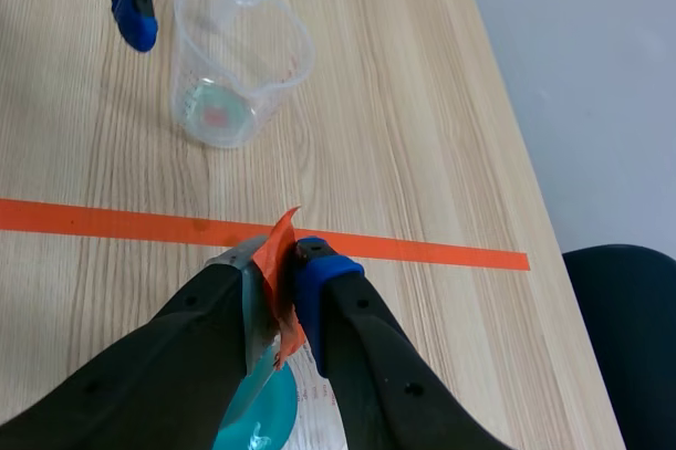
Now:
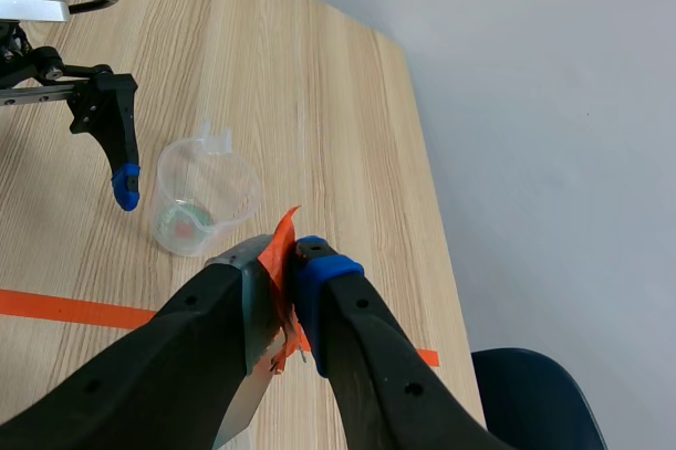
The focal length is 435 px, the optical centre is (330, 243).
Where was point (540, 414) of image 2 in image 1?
[651, 317]
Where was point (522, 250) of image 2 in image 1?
[583, 146]
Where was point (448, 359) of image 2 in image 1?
[539, 263]
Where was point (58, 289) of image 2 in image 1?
[65, 195]
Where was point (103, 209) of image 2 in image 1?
[109, 93]
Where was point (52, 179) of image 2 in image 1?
[35, 55]
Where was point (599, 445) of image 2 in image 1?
out of view
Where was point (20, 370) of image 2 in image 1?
[32, 300]
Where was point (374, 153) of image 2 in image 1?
[426, 25]
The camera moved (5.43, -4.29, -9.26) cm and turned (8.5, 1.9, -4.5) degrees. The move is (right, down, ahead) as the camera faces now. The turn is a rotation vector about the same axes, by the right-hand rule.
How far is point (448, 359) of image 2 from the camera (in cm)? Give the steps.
Same point in image 1: (539, 263)
Lens distortion: small
Corrected for the turn = (539, 263) rotated by (-8.5, -1.9, 4.5) degrees = (521, 344)
Parallax in x = 521 − 448 = 73 px
Pixels from centre = 521 − 330 = 191 px
Depth = (focal length × move right − pixels from centre × move ahead) / parallax = (435 × 5.43 − 191 × (-9.26)) / 73 = (2362.05 − (-1768.66)) / 73 = 4130.71 / 73 = 56.6 cm
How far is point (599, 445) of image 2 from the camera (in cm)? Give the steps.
Same point in image 1: out of view, so can't triangulate
Estimated depth ≈ 51.6 cm
